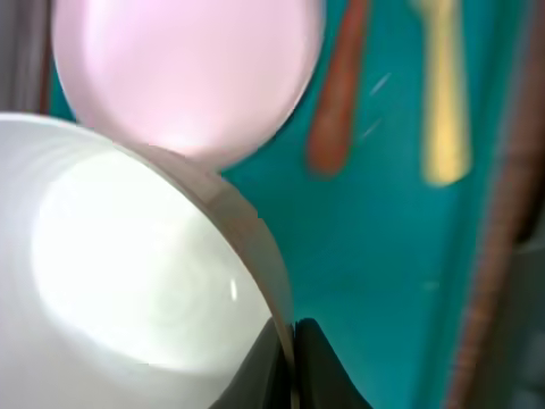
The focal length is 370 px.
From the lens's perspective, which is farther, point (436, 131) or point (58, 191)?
point (436, 131)

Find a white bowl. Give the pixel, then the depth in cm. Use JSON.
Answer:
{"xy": [101, 261], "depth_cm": 13.5}

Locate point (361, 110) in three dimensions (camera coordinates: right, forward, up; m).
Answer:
(0.056, 0.227, 0.059)

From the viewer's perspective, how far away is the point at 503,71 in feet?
0.660

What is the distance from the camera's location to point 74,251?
0.442 feet

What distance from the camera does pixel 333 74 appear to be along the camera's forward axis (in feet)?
0.698

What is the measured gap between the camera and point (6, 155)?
110 millimetres

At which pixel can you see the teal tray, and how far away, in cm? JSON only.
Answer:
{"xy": [386, 297], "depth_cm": 23.6}

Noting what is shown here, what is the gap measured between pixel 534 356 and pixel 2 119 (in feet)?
0.824

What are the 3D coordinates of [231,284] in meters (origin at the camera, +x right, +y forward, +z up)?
(-0.014, 0.126, -0.027)

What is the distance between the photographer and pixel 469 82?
212 millimetres

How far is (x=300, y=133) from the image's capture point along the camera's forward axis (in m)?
0.237

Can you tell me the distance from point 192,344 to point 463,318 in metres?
0.173

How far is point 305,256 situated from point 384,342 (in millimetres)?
77

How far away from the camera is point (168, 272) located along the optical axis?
0.132 metres

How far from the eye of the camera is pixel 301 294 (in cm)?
24.7

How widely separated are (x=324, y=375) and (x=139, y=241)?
3.52 inches

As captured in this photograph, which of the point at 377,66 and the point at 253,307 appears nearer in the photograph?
the point at 253,307

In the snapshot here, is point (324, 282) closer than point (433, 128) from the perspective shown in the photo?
No
